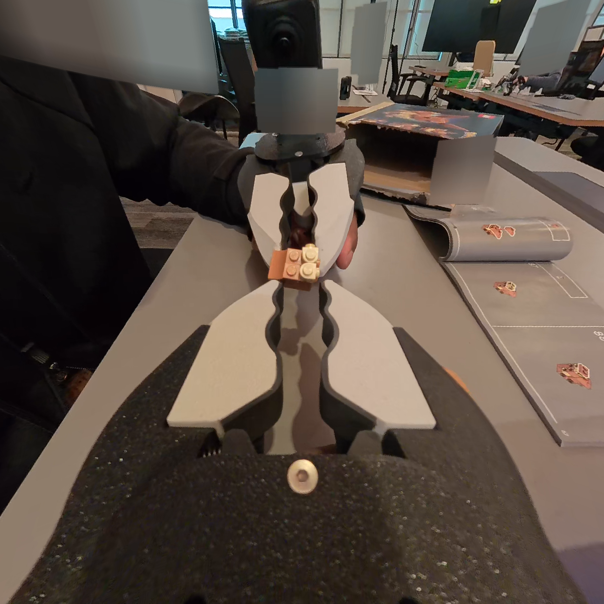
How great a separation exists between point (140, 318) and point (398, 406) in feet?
0.779

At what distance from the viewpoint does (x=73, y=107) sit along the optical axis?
226mm

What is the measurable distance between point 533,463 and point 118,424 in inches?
8.62

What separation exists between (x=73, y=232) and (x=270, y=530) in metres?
0.282

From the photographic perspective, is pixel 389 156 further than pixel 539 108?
No

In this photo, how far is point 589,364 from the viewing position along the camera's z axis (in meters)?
0.201

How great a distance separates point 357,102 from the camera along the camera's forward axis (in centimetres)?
165.7

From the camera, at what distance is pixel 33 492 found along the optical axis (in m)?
0.141

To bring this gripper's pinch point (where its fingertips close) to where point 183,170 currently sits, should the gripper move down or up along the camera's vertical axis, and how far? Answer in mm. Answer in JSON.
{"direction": "up", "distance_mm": 164}

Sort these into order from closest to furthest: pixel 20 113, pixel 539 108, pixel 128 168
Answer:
pixel 20 113
pixel 128 168
pixel 539 108

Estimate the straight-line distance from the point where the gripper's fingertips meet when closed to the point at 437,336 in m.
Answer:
0.147

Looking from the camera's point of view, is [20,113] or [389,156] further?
[389,156]

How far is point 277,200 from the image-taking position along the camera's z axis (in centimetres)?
17.2

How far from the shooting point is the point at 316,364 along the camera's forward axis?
201mm

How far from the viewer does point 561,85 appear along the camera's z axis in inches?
99.46

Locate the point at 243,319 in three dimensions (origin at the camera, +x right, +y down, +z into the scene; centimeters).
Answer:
(-2.3, 0.7, 9.8)

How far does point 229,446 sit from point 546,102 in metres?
3.275

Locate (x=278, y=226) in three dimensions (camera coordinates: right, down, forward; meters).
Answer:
(-0.015, -0.047, 0.158)

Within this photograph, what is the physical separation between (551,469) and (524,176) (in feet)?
1.842

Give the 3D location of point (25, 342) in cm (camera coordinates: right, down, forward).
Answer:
(-20.6, 3.0, 18.8)

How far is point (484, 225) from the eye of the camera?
0.278 meters

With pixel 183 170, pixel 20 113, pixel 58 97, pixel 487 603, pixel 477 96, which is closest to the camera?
pixel 487 603

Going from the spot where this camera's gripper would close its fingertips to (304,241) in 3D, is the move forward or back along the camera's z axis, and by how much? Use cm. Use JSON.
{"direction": "forward", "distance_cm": 8.4}

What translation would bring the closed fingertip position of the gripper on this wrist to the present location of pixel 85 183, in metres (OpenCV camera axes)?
(-0.199, -0.099, 0.089)

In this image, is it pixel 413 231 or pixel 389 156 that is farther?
pixel 389 156

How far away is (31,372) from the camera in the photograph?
0.193m

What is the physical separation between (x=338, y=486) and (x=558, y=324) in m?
0.287
